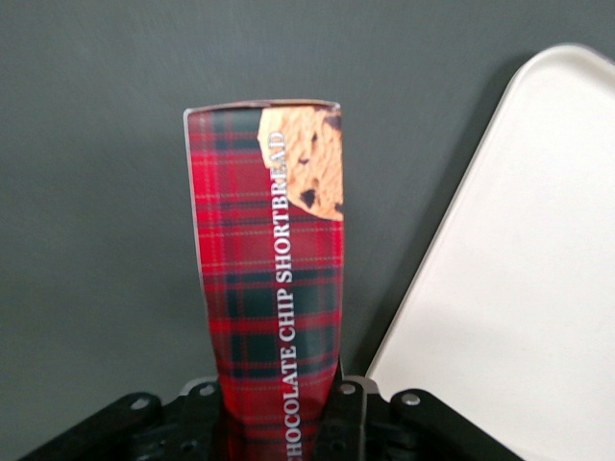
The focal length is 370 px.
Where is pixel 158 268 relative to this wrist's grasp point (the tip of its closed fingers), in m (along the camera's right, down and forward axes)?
(-0.075, -0.033, 0.050)

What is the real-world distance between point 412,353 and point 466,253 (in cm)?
7.3

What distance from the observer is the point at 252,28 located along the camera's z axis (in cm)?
19.9

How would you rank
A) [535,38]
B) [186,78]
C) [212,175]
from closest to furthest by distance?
[212,175], [186,78], [535,38]

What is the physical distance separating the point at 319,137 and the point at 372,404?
0.081 m

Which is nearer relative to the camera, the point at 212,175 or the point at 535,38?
the point at 212,175

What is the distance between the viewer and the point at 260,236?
9.3 cm

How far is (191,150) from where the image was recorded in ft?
0.293

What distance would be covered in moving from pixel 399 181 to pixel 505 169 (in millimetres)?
68

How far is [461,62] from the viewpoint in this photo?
0.217 meters

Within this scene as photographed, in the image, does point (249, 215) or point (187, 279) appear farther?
point (187, 279)

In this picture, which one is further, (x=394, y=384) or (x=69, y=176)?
(x=394, y=384)

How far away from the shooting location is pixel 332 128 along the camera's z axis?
9.1 cm

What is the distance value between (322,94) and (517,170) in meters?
0.129

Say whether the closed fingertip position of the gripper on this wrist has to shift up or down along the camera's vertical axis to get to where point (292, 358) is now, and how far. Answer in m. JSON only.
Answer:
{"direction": "up", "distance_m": 0.019}

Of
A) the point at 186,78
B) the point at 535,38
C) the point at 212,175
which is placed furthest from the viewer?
the point at 535,38

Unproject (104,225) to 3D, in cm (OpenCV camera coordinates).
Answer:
(-11.5, -0.6, 20.6)

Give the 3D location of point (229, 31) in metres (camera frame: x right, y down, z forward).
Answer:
(-0.043, -0.109, 0.198)

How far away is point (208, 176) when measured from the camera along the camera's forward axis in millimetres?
90

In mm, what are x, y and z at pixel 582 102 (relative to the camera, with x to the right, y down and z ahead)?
(167, -82, 228)

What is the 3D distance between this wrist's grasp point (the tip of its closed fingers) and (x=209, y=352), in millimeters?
82

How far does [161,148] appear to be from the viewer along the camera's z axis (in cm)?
20.4

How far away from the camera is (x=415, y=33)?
211mm

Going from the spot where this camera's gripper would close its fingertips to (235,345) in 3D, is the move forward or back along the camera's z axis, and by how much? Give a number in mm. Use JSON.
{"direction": "back", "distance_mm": 65}

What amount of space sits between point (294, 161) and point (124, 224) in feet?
0.507

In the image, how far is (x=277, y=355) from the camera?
10.0 centimetres
